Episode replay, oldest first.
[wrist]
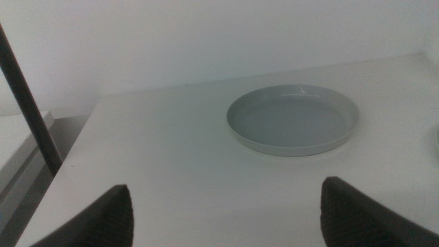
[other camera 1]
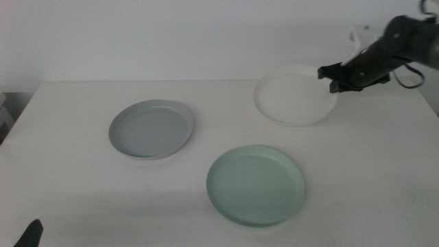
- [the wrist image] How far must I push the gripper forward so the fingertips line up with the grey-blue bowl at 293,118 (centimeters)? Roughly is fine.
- 35cm
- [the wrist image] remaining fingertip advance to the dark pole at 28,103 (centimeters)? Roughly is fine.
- 27cm
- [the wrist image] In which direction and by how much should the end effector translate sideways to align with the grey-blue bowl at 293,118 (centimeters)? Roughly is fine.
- 11cm right
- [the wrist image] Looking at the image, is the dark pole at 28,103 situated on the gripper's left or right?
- left
